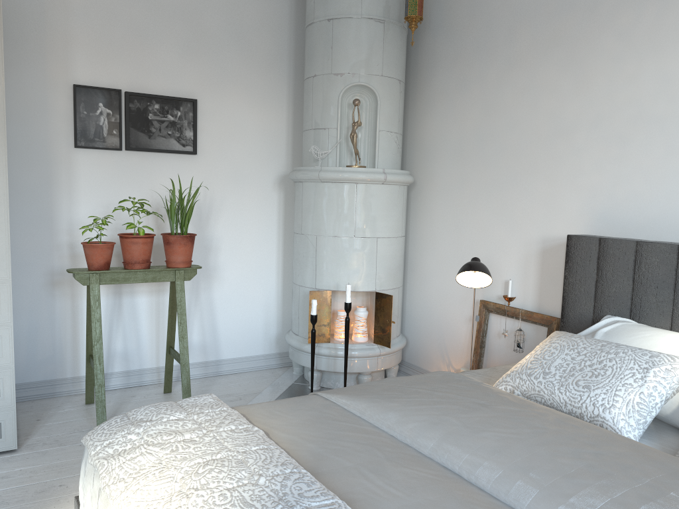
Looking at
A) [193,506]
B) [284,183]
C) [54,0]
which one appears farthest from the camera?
[284,183]

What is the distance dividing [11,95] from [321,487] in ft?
9.43

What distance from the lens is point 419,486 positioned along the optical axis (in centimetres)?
130

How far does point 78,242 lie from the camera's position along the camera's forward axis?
334 centimetres

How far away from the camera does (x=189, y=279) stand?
10.4 ft

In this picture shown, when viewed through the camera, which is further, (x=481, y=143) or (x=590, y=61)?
(x=481, y=143)

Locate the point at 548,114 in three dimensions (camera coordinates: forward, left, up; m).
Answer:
(2.89, -1.03, 0.74)

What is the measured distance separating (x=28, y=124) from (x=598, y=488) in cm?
317

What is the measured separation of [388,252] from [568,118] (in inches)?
48.4

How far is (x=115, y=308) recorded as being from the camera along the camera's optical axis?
3.49 m

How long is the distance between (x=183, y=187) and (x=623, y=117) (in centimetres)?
244

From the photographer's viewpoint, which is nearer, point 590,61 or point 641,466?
point 641,466

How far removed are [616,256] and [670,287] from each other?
251 millimetres

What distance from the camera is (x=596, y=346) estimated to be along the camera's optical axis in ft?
6.17

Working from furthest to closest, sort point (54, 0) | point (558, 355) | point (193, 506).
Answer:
point (54, 0), point (558, 355), point (193, 506)

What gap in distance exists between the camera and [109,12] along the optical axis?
328cm

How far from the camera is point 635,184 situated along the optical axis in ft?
8.24

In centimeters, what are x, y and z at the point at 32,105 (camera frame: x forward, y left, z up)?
(315, 164, 86)

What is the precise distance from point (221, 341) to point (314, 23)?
2055 mm

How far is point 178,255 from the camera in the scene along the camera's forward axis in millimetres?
3108

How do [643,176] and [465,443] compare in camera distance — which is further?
[643,176]

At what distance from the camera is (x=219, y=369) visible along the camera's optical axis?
151 inches

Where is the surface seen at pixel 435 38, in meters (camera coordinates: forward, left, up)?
(3.60, -0.59, 1.39)
